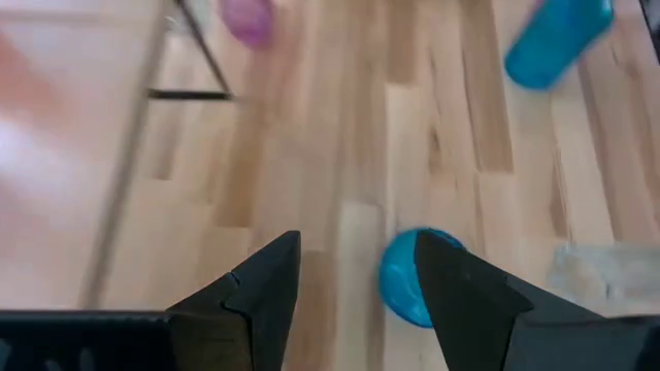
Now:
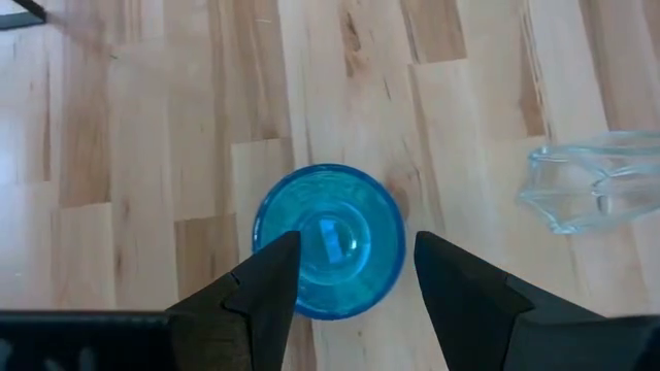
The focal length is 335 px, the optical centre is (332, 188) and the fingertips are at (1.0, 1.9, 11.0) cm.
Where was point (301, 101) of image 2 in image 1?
[395, 182]
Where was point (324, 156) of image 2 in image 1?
[407, 223]
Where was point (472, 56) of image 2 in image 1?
[517, 173]
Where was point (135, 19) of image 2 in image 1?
[288, 108]
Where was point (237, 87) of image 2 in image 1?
[352, 164]
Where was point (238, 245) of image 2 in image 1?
[337, 275]
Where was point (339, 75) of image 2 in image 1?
[424, 171]
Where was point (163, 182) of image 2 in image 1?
[290, 220]
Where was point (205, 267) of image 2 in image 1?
[312, 290]
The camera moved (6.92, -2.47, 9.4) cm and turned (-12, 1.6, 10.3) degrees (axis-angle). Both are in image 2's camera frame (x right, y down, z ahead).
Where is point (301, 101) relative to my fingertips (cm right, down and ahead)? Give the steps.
In image 1: (395, 182)
Lens distortion: small
With the camera's turn undone = (395, 182) rotated by (12, -1.6, -10.3) degrees = (379, 100)
Shift in x = 379 - 301 = 78 px
Pixels from centre = 379 - 332 = 47 px
Depth = (focal length × move right - pixels from centre × move ahead) / shift = (335 × 6.92 - 47 × 9.4) / 78 = (2318.2 - 441.8) / 78 = 1876.4 / 78 = 24.1 cm
Right of the camera = (x - centre x) × depth / focal length = (301 - 332) × 24.1 / 335 = -2.2 cm
Down from the camera = (y - centre y) × depth / focal length = (101 - 188) × 24.1 / 335 = -6.3 cm
Offset = (right, down, depth) - fingertips = (-2.2, -6.3, 24.1) - (1.0, 1.9, 11.0) = (-3.2, -8.2, 13.1) cm
Between the fingers? no
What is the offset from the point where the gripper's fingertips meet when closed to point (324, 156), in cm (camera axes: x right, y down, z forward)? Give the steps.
In image 1: (407, 223)
Lens distortion: small
With the camera's turn undone = (407, 223) rotated by (12, -1.6, -10.3) degrees = (396, 140)
Shift in x = 396 - 324 = 72 px
Pixels from centre = 396 - 332 = 64 px
Depth = (focal length × move right - pixels from centre × move ahead) / shift = (335 × 6.92 - 64 × 9.4) / 72 = (2318.2 - 601.6) / 72 = 1716.6 / 72 = 23.8 cm
Right of the camera = (x - centre x) × depth / focal length = (324 - 332) × 23.8 / 335 = -0.6 cm
Down from the camera = (y - centre y) × depth / focal length = (156 - 188) × 23.8 / 335 = -2.3 cm
Offset = (right, down, depth) - fingertips = (-0.6, -2.3, 23.8) - (1.0, 1.9, 11.0) = (-1.6, -4.2, 12.8) cm
Between the fingers? no
